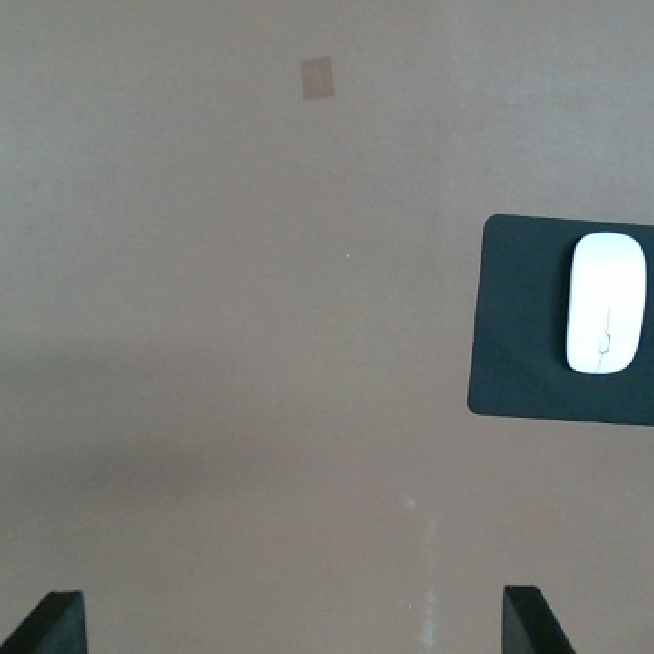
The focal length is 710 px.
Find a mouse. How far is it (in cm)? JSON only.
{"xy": [607, 302], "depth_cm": 54.7}
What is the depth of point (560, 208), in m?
0.552
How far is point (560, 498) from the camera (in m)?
0.589
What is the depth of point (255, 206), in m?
0.552
